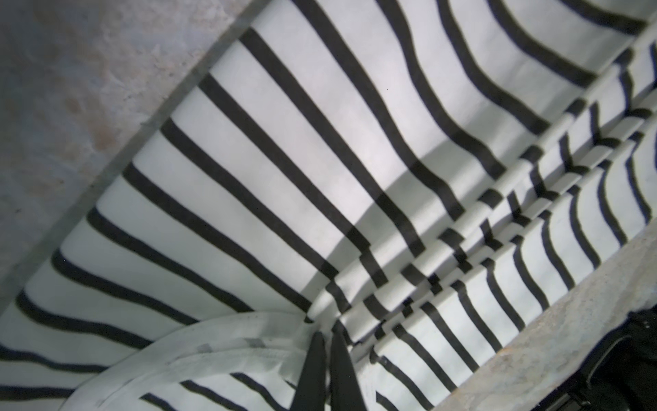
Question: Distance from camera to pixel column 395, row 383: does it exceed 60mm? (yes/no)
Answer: yes

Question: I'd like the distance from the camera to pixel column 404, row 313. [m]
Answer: That's 0.121m.

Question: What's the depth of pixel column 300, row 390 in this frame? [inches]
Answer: 2.5in.

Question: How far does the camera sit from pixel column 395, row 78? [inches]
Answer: Around 3.0in.

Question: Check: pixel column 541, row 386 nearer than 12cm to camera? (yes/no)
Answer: no

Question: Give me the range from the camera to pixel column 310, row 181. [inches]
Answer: About 3.4in from the camera.

